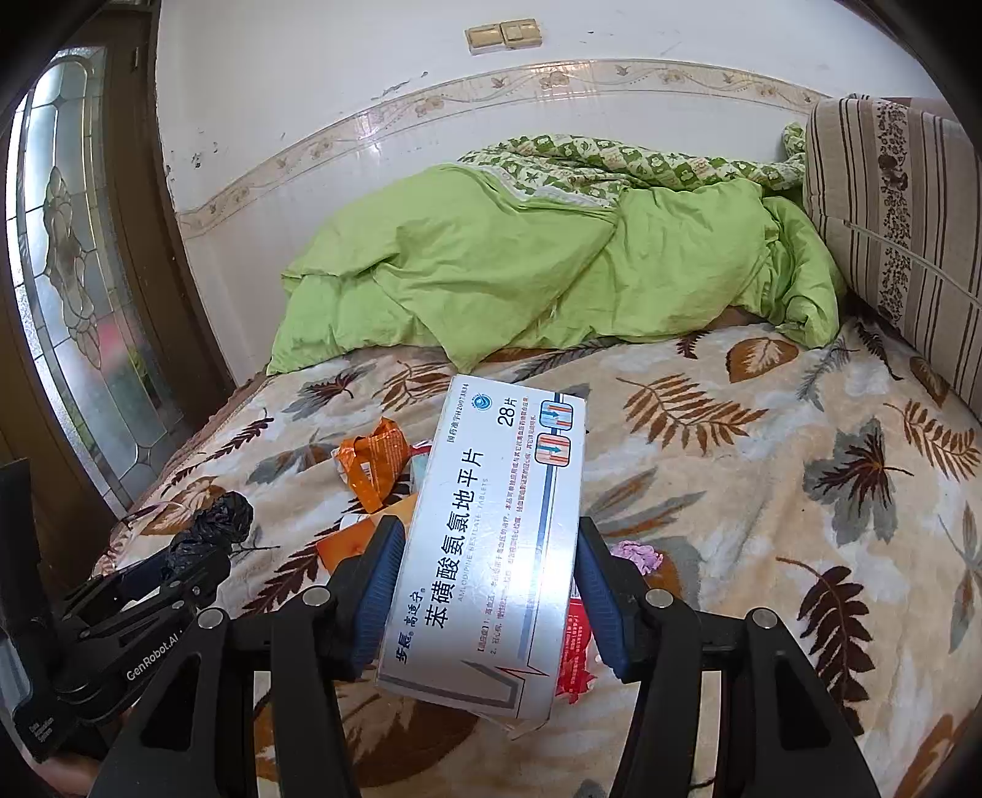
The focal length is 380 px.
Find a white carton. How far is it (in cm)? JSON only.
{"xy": [475, 624], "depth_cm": 9.1}
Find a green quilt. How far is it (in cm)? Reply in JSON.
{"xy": [557, 242], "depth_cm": 50.8}
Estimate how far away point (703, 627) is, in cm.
6.5
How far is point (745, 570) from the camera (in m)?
0.18
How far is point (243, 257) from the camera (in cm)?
87.7
